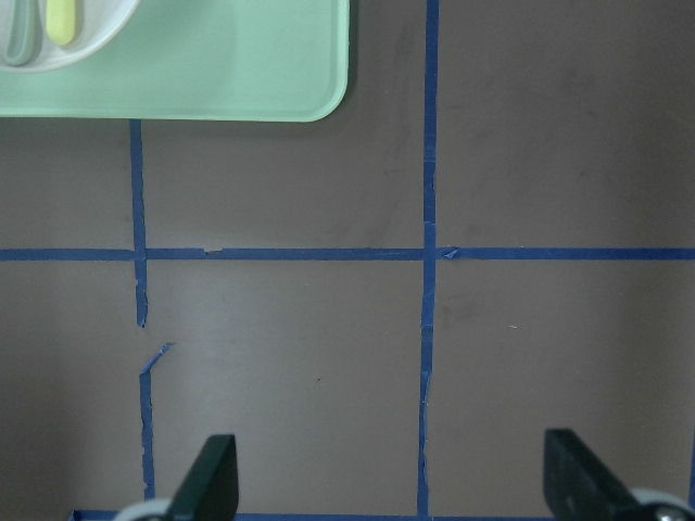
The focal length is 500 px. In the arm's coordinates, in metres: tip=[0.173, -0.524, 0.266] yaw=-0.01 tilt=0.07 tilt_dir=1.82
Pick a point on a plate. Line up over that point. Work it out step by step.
Plate: at (102, 16)
Spot straight below the gripper: (372, 317)
Error right in the picture ≈ -0.210 m
Error up in the picture ≈ 0.248 m
Picture right, in the arm's axes = (cos(yaw), sin(yaw)) = (cos(-0.01), sin(-0.01)) = (1.000, -0.010)
Picture up, in the arm's axes = (-sin(yaw), cos(yaw)) = (0.010, 1.000)
Move = error right × picture right + error up × picture up = -0.210 × (1.000, -0.010) + 0.248 × (0.010, 1.000) = (-0.208, 0.250) m
New position = tip + move = (0.173, -0.524) + (-0.208, 0.250) = (-0.035, -0.274) m
Length of the move = √((-0.208)² + 0.250²) = 0.325 m
Lined up before the move (within 0.02 m)? 0.325 ≥ 0.02, so no
